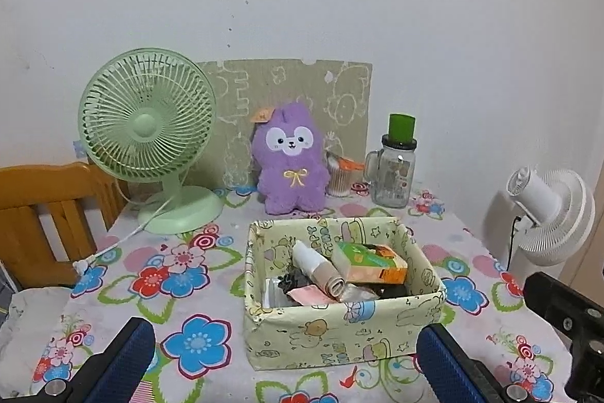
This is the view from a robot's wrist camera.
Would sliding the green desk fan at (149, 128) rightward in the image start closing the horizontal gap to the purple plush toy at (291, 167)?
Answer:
yes
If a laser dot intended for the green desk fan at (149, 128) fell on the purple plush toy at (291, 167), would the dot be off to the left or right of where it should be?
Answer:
right
